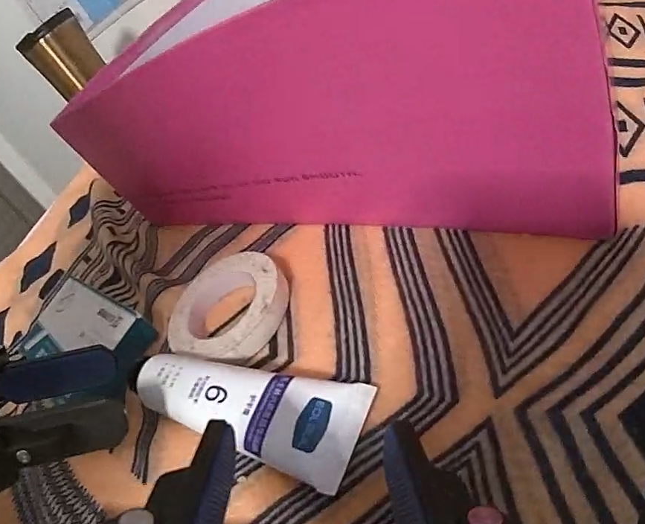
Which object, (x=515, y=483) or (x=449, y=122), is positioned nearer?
(x=515, y=483)

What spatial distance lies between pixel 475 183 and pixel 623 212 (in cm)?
5.8

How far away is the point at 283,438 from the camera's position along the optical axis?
0.133 metres

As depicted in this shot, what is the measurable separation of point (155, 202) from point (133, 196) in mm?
21

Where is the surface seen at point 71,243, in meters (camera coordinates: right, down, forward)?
(-0.231, -0.023, 0.380)

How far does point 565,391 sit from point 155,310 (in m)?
0.197

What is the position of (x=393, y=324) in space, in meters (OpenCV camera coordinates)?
(0.025, 0.022, 0.157)

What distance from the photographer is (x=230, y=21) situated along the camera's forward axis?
0.435 feet

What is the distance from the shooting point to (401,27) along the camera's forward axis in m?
0.112

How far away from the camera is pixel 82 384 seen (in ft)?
0.567

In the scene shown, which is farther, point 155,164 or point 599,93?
point 155,164

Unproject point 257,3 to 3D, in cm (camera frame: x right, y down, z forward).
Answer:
(-5.7, -24.2, 37.4)

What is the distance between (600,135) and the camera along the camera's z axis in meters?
0.109

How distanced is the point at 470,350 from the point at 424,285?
3.4cm

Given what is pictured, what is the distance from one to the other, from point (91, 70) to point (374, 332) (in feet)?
1.703

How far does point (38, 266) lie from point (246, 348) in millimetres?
335

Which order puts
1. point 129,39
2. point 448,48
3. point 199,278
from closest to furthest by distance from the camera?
point 448,48 → point 199,278 → point 129,39

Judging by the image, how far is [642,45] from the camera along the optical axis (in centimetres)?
19.6

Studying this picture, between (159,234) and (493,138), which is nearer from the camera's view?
(493,138)

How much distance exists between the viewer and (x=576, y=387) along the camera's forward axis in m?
0.111

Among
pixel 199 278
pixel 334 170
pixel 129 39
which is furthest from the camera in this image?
pixel 129 39

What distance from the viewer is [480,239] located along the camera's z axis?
165mm

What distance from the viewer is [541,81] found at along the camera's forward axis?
106 millimetres
